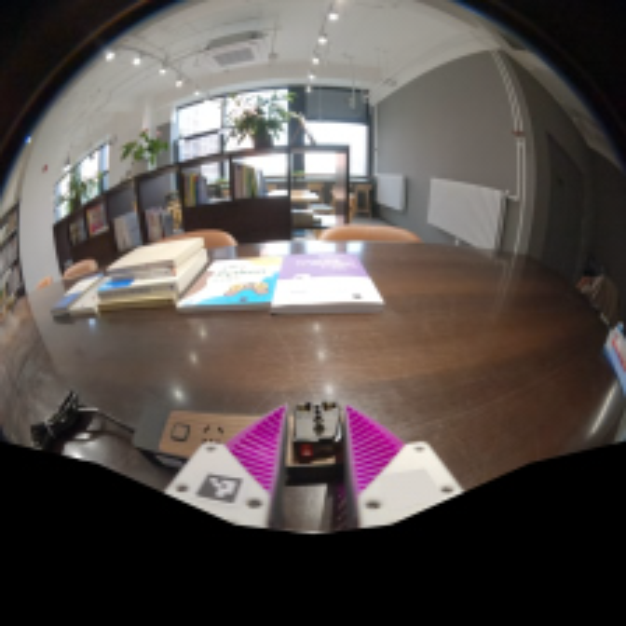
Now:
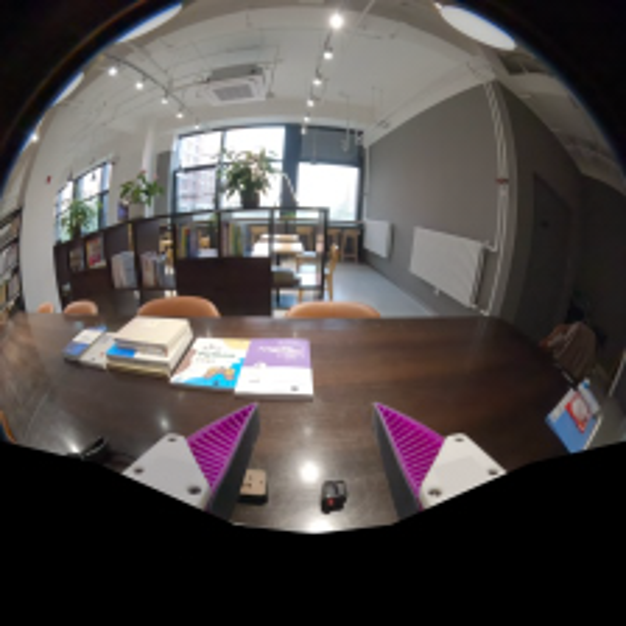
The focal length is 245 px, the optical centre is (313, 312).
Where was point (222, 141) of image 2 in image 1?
[222, 108]
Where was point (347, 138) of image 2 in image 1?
[354, 96]
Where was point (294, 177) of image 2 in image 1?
[301, 135]
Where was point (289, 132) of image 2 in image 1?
[292, 93]
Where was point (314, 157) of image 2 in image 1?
[320, 116]
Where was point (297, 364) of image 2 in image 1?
[351, 274]
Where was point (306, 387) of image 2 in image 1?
[371, 294]
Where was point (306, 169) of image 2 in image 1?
[312, 127]
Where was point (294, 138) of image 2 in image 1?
[299, 99]
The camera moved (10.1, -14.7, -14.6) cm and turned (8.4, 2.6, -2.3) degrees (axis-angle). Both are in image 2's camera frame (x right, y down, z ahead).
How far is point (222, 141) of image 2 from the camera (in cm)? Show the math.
Match in image 1: (222, 108)
Lens distortion: too large to triangulate
Estimated depth ~ 488.9 cm
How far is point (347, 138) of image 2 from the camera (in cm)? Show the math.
Match in image 1: (354, 96)
Lens distortion: too large to triangulate
Estimated depth ~ 504.7 cm
